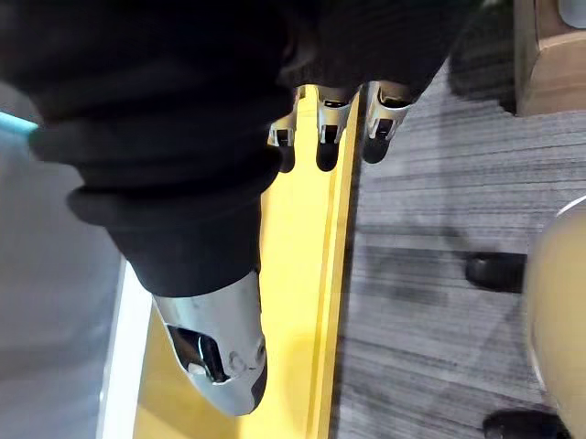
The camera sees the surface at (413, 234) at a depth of 59.6 cm.
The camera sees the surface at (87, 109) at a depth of 3.9 cm.
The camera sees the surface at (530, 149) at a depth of 51.4 cm.
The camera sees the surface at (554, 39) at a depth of 35.9 cm.
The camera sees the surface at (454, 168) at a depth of 57.5 cm.
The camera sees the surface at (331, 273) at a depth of 46.4 cm.
